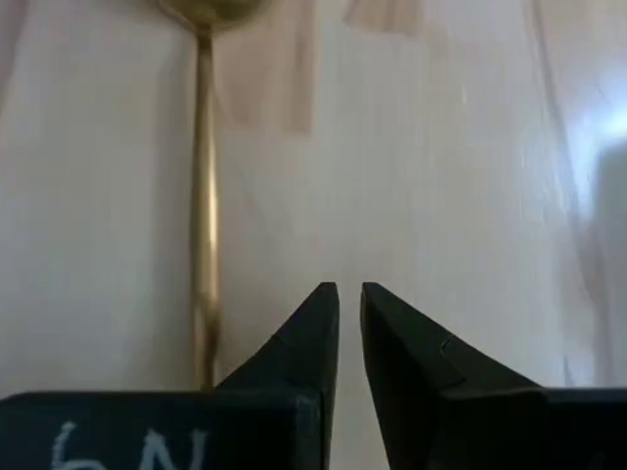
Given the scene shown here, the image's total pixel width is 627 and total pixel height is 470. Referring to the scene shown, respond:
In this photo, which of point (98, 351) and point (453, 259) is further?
point (453, 259)

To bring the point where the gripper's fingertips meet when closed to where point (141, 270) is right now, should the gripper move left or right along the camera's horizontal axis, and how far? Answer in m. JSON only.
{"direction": "left", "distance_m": 0.057}

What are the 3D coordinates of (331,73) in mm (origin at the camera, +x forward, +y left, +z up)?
(146, -6, 56)

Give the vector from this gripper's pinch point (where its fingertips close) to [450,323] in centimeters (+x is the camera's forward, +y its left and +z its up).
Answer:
(2.3, -3.1, -1.0)

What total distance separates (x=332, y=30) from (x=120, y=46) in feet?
0.232

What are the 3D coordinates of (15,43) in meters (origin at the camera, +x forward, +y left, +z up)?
(0.121, 0.085, 0.055)

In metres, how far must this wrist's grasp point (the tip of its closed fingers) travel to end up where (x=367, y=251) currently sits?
0.026

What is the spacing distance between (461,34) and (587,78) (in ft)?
0.199

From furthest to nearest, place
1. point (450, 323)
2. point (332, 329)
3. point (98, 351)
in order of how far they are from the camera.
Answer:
1. point (450, 323)
2. point (98, 351)
3. point (332, 329)

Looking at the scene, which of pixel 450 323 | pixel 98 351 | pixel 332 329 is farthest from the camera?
pixel 450 323

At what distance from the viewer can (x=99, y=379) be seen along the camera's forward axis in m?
0.104

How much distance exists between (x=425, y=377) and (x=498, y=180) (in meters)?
0.108

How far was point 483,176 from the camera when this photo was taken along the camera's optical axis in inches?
5.92

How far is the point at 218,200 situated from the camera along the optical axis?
12.4cm

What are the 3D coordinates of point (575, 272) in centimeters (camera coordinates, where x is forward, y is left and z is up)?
(14.9, -9.3, -1.3)

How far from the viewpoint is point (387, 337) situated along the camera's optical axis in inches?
3.25

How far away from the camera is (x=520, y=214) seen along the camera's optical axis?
150 mm

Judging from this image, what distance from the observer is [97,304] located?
10.9 centimetres

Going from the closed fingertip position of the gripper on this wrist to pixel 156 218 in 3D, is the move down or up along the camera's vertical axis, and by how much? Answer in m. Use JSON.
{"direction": "up", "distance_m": 0.022}

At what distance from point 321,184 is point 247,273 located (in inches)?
1.44

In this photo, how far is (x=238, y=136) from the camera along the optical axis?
131mm

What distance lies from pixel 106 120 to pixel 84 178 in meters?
0.019

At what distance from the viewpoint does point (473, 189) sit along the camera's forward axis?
0.485 feet

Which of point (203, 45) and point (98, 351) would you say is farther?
point (203, 45)

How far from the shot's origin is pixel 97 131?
0.120m

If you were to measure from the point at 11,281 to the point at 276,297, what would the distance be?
0.217 feet

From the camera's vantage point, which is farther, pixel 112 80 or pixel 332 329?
pixel 112 80
